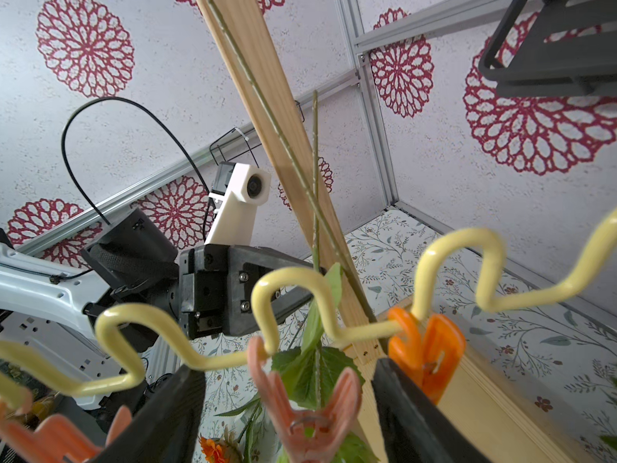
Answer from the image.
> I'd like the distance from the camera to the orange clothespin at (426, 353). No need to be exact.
Approx. 4 in.
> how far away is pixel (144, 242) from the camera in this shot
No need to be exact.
Approx. 9 in.
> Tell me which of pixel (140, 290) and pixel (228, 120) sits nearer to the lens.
Pixel (140, 290).
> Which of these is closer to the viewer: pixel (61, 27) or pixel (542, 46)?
Pixel (542, 46).
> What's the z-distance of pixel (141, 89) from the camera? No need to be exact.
Approx. 21 in.
